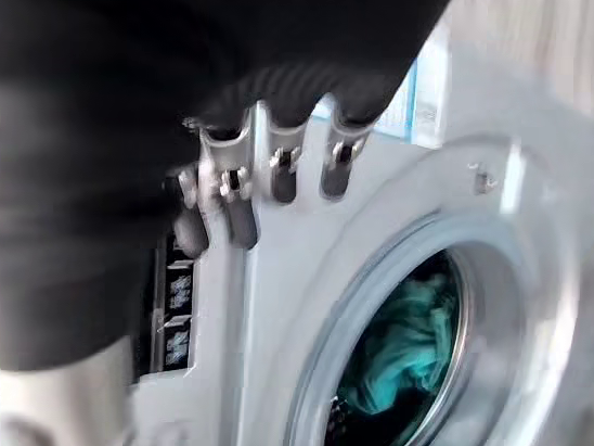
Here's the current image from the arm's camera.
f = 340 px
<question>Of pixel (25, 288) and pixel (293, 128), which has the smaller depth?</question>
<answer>Pixel (25, 288).</answer>
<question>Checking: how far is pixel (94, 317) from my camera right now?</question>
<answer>57 mm.</answer>
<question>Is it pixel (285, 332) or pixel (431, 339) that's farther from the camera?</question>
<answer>Pixel (431, 339).</answer>
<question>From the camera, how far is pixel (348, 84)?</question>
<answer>87 mm.</answer>
